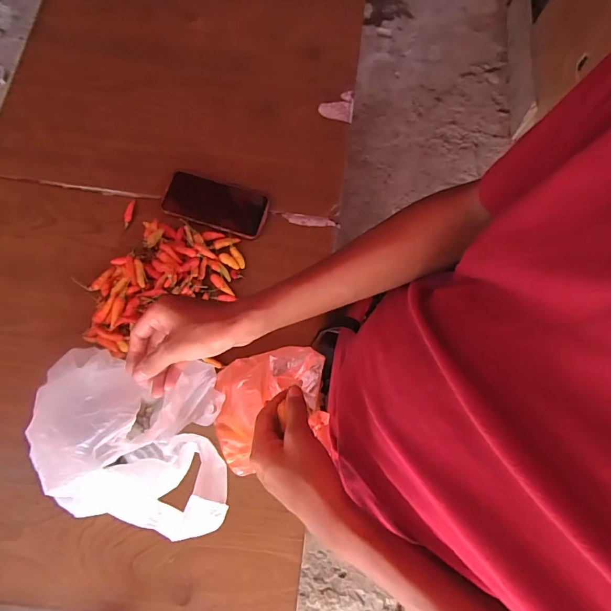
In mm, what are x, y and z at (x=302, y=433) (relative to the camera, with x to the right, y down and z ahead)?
(-3, 110, 362)

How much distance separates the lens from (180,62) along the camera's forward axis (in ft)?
2.447

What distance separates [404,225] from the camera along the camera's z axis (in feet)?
1.227

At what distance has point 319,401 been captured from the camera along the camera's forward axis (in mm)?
547

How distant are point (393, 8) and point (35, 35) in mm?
1577

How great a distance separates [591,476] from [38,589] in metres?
0.667

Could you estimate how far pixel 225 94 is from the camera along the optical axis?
74.3cm

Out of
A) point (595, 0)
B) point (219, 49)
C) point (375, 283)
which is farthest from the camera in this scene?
point (595, 0)

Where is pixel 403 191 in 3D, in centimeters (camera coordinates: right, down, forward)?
(36.7, -42.5, 156.7)

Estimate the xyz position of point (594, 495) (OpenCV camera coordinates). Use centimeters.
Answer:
(11.4, 7.5, 16.6)

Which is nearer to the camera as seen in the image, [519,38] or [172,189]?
[172,189]

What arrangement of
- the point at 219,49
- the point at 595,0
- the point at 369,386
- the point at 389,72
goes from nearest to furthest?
the point at 369,386, the point at 219,49, the point at 595,0, the point at 389,72

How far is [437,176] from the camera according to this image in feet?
5.233

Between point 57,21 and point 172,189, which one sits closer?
point 172,189

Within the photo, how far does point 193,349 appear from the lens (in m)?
0.380

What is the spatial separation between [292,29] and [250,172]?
0.313m

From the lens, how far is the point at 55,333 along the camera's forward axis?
63.8cm

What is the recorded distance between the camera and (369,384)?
34.9cm

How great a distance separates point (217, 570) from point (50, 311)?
447mm

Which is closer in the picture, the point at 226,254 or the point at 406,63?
the point at 226,254

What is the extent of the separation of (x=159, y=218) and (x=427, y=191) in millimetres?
1178

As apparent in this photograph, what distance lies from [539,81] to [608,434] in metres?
1.651

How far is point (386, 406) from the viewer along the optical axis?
1.039ft
